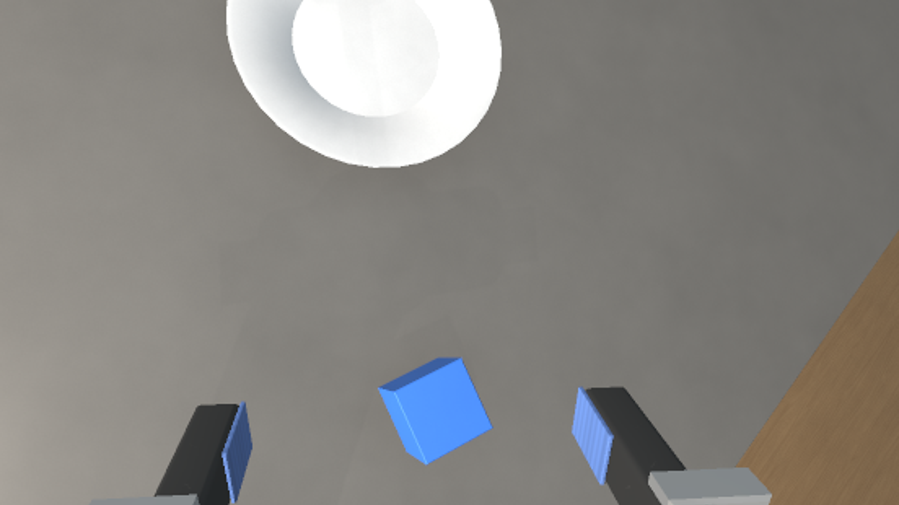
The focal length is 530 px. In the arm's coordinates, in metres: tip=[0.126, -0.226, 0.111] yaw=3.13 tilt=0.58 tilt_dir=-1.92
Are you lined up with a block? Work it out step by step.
Block: at (435, 408)
Spot straight below the gripper: (357, 393)
Offset right in the picture ≈ 0.029 m
Offset up in the picture ≈ -0.006 m
Picture right, in the arm's axes = (cos(yaw), sin(yaw)) = (cos(3.13), sin(3.13)) = (-1.000, 0.012)
Picture up, in the arm's axes = (-sin(yaw), cos(yaw)) = (-0.012, -1.000)
Move = offset right * picture right + offset up * picture up = 0.029 * (-1.000, 0.012) + (-0.006) * (-0.012, -1.000) = (-0.029, 0.006) m
New position = tip + move = (0.126, -0.226) + (-0.029, 0.006) = (0.097, -0.220) m
Length of the move = sqrt((-0.029)^2 + 0.006^2) = 0.030 m
Lined up (within 0.02 m)? 0.030 >= 0.02, so no
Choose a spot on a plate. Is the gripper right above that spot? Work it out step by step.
Plate: at (363, 35)
Spot straight below the gripper: (357, 393)
Offset right in the picture ≈ 0.010 m
Offset up in the picture ≈ 0.188 m
Picture right, in the arm's axes = (cos(yaw), sin(yaw)) = (cos(3.13), sin(3.13)) = (-1.000, 0.012)
Picture up, in the arm's axes = (-sin(yaw), cos(yaw)) = (-0.012, -1.000)
Move = offset right * picture right + offset up * picture up = 0.010 * (-1.000, 0.012) + 0.188 * (-0.012, -1.000) = (-0.012, -0.188) m
New position = tip + move = (0.126, -0.226) + (-0.012, -0.188) = (0.114, -0.414) m
Length of the move = sqrt((-0.012)^2 + (-0.188)^2) = 0.188 m
Lined up (within 0.02 m)? 0.188 >= 0.02, so no
